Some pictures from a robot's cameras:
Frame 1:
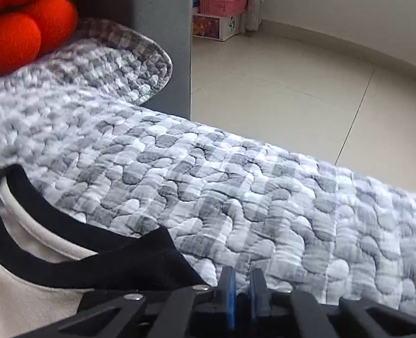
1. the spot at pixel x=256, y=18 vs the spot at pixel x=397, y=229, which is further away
spot at pixel x=256, y=18
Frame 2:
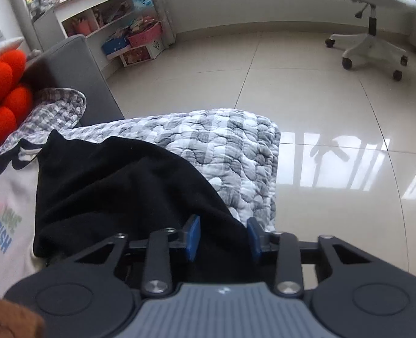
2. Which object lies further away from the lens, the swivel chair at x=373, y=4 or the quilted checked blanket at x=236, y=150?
swivel chair
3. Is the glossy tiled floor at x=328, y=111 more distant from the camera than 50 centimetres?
yes
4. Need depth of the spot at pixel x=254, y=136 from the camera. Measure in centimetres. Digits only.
23.3
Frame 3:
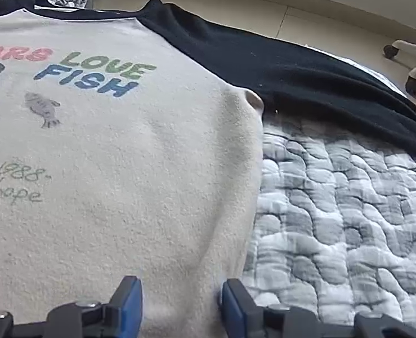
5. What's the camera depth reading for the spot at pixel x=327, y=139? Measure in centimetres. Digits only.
29.0
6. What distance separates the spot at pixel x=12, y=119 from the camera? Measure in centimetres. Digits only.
25.4
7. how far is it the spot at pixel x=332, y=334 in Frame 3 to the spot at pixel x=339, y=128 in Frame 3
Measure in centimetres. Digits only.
24.3
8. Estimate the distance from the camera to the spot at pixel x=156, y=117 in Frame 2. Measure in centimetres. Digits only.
28.1
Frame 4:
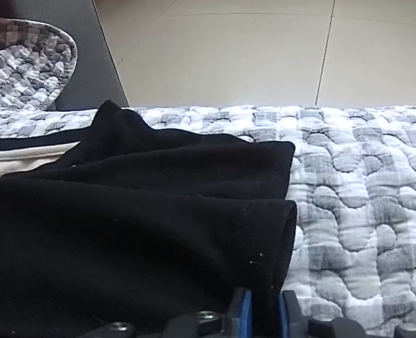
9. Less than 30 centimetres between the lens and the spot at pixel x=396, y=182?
yes
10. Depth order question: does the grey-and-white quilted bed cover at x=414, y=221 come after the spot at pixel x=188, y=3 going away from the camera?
no
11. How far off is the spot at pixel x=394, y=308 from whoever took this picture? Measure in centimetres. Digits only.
15.7
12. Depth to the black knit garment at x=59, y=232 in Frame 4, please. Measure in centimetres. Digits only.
20.4
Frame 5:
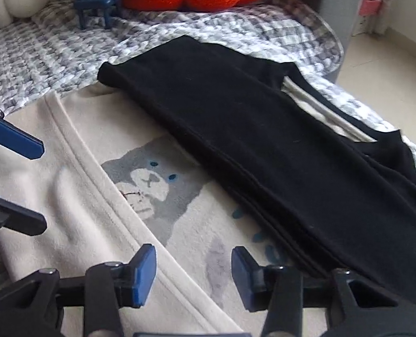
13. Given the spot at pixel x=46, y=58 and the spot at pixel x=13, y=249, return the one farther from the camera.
spot at pixel x=46, y=58
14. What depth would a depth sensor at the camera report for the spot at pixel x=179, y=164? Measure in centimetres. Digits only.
24.5
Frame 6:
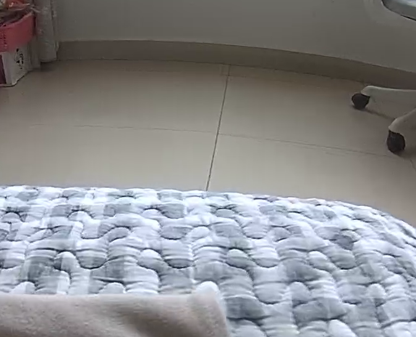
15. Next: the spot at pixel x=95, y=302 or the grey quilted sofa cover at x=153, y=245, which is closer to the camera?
spot at pixel x=95, y=302
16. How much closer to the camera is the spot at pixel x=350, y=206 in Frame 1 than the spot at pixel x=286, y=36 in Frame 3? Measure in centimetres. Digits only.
144.5
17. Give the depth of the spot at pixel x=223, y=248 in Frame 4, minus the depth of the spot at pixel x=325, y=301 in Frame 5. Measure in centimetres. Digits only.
9.1
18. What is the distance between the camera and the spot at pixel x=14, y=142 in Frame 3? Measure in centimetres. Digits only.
23.5
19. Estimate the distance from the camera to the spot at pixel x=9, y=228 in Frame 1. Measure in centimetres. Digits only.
18.5
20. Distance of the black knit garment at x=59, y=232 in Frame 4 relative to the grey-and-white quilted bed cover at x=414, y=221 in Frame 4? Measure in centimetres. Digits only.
18.7
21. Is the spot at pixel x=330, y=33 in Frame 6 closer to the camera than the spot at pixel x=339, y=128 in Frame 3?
no
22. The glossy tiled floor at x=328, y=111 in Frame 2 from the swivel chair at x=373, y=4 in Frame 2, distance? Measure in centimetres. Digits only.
67.2
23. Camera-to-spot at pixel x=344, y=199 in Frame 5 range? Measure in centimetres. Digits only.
21.9
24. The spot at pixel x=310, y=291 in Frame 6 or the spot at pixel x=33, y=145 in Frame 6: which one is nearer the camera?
spot at pixel x=310, y=291 in Frame 6
